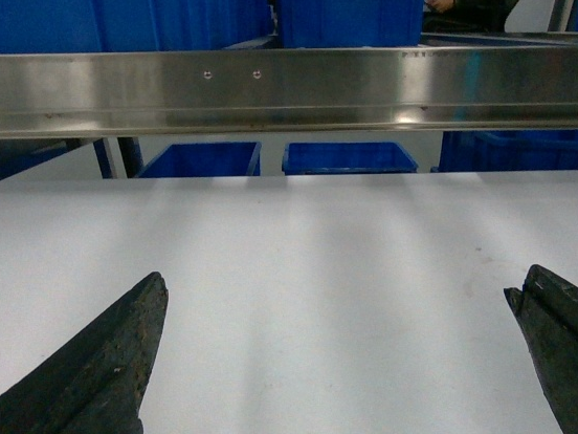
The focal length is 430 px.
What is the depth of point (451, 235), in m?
0.488
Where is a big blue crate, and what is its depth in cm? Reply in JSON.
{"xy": [332, 4], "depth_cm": 94.9}
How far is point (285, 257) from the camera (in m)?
0.456
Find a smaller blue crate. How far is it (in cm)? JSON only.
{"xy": [306, 158], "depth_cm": 157.0}
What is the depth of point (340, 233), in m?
0.492
